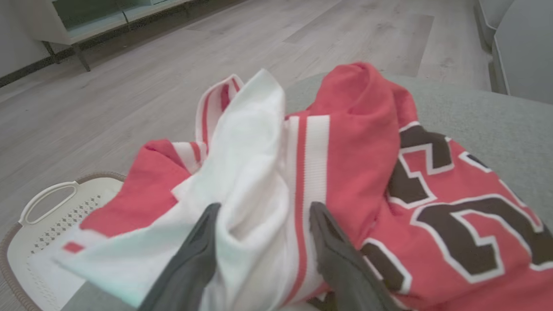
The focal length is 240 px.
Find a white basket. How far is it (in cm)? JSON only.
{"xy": [42, 290], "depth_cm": 37.3}
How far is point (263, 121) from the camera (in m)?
0.11
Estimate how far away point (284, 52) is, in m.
1.28
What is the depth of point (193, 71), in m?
1.17
